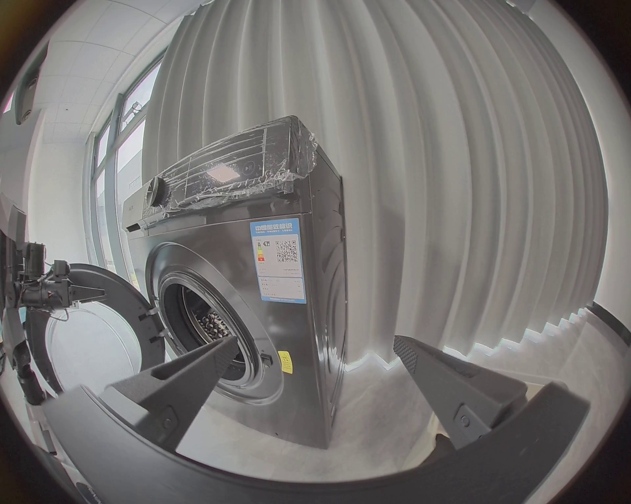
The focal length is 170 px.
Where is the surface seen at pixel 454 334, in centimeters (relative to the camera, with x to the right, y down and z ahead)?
(66.0, 39.8, 62.4)

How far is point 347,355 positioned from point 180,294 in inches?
26.81

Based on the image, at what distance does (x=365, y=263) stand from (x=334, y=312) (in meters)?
0.338

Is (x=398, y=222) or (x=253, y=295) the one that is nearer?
(x=253, y=295)

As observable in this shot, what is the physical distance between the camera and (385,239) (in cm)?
61.4

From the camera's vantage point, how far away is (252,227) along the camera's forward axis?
0.206 meters

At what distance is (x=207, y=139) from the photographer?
623 millimetres

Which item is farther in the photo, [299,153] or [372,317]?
[372,317]

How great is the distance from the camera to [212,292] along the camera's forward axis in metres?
0.272

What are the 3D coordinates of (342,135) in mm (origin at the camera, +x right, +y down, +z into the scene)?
(89, -400, 513)

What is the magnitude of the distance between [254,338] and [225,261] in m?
0.145

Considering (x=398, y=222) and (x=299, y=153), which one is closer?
(x=299, y=153)

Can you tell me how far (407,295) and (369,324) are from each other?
22.0 centimetres

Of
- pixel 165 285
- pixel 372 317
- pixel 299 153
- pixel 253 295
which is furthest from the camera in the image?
pixel 372 317

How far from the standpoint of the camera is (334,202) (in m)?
0.381

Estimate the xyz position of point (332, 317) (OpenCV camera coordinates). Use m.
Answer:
(0.031, 0.128, 0.321)

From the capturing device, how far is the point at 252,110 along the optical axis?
0.593 m

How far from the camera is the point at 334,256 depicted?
0.368 meters

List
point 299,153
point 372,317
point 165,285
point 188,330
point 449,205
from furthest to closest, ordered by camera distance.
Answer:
point 372,317 > point 449,205 > point 188,330 > point 165,285 > point 299,153

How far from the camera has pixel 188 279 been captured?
281mm

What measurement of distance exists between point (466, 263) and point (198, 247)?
0.796 m

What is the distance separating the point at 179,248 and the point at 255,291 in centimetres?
18.3

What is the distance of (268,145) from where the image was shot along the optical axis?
0.176 metres
